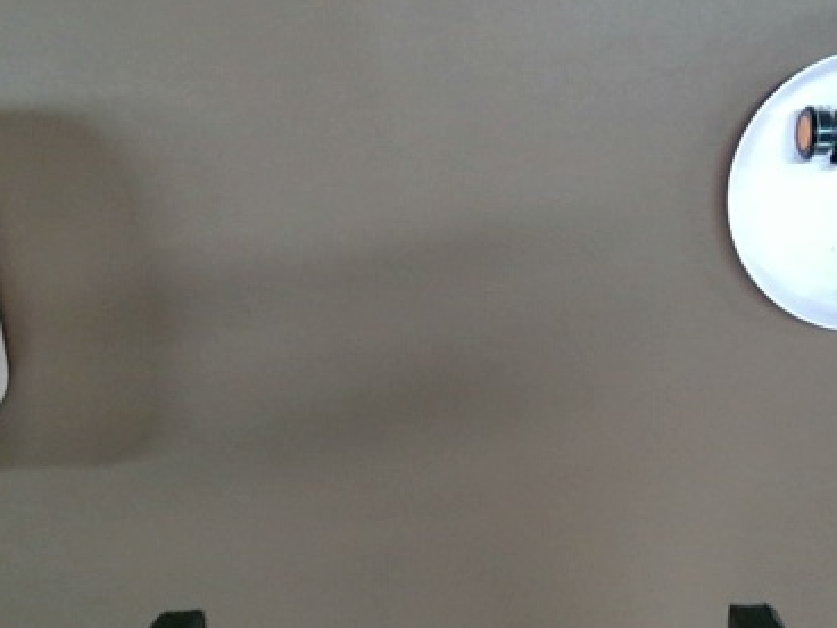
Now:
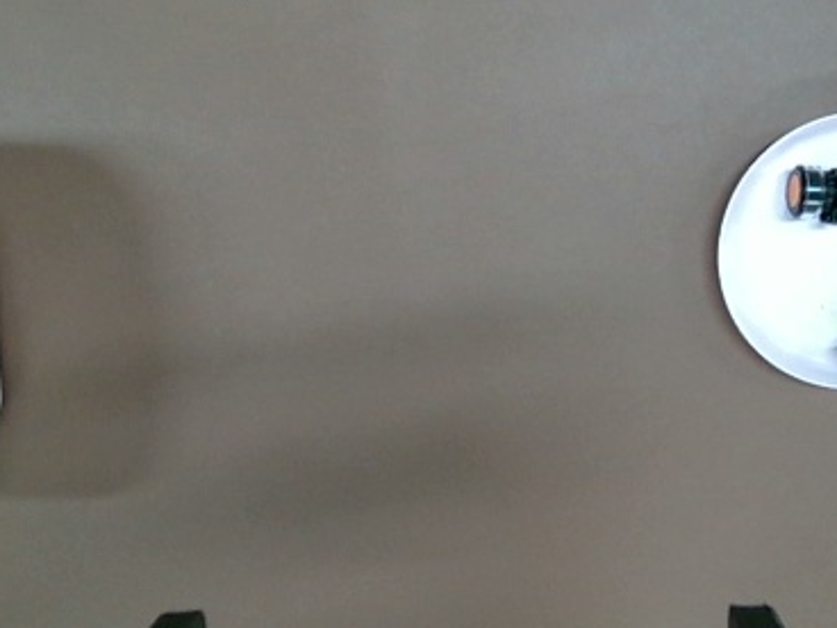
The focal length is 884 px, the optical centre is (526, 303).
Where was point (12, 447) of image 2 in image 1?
[23, 418]
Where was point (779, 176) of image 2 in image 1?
[788, 117]
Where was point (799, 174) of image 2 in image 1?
[809, 114]
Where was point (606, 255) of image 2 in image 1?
[613, 205]
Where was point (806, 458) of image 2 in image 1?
[818, 400]
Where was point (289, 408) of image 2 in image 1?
[299, 370]
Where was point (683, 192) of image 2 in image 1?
[690, 137]
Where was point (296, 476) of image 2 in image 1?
[310, 437]
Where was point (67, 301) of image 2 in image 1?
[66, 271]
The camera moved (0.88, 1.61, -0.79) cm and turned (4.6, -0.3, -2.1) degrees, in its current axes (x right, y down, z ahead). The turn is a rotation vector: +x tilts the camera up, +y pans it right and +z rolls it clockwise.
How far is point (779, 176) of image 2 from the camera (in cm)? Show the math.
Same point in image 1: (788, 117)
Lens distortion: small
Without the rotation = (788, 117) rotated by (-4.6, 0.3, 2.1) degrees = (795, 199)
Parallax in y = 199 - 176 = 23 px
Pixels from centre = 199 - 303 = -104 px
Depth = (focal length * move down - pixels from centre * move ahead) / parallax = (884 * 1.61 - (-104) * (-0.79)) / 23 = (1423.24 - 82.16) / 23 = 1341.08 / 23 = 58.3 cm
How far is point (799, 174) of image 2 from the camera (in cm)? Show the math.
Same point in image 1: (809, 114)
Lens distortion: small
Without the rotation = (809, 114) rotated by (-4.6, 0.3, 2.1) degrees = (816, 197)
Parallax in y = 197 - 174 = 23 px
Pixels from centre = 197 - 303 = -106 px
Depth = (focal length * move down - pixels from centre * move ahead) / parallax = (884 * 1.61 - (-106) * (-0.79)) / 23 = (1423.24 - 83.74) / 23 = 1339.5 / 23 = 58.2 cm
